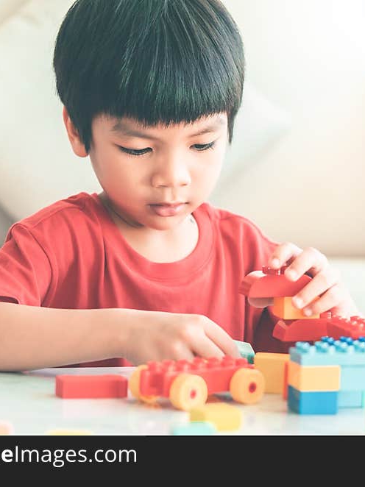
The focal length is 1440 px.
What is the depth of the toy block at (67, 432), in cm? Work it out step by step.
Edge pixels: (47, 432), (90, 432)
Actual size ≈ 2.4 cm
Size in pixels = 90 − 47 = 43 px
Distance = focal length × actual size ÷ size in pixels = 1440 × 2.4 ÷ 43 = 80.4 cm
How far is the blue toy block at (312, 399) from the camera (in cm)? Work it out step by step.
Edge pixels: (286, 399), (338, 405)
Actual size ≈ 3.1 cm
Size in pixels = √((338 − 286)² + (405 − 399)²) = 52 px
Distance = focal length × actual size ÷ size in pixels = 1440 × 3.1 ÷ 52 = 85.8 cm
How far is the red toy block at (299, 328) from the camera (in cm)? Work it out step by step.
Edge pixels: (272, 331), (327, 329)
Actual size ≈ 3.8 cm
Size in pixels = √((327 − 272)² + (331 − 329)²) = 55 px
Distance = focal length × actual size ÷ size in pixels = 1440 × 3.8 ÷ 55 = 99.5 cm
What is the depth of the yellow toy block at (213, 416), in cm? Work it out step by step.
Edge pixels: (188, 415), (242, 418)
Actual size ≈ 3.1 cm
Size in pixels = √((242 − 188)² + (418 − 415)²) = 54 px
Distance = focal length × actual size ÷ size in pixels = 1440 × 3.1 ÷ 54 = 82.7 cm
